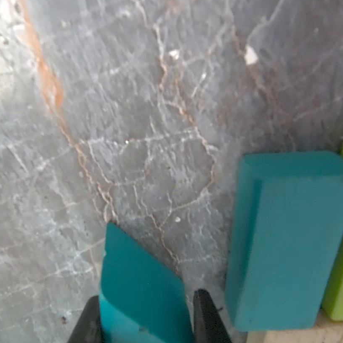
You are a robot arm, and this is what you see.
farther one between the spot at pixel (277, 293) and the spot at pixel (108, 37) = spot at pixel (277, 293)
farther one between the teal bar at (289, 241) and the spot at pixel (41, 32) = teal bar at (289, 241)
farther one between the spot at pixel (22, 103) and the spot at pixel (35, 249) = spot at pixel (35, 249)
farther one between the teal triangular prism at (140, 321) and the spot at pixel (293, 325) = spot at pixel (293, 325)
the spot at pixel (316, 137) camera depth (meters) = 0.093
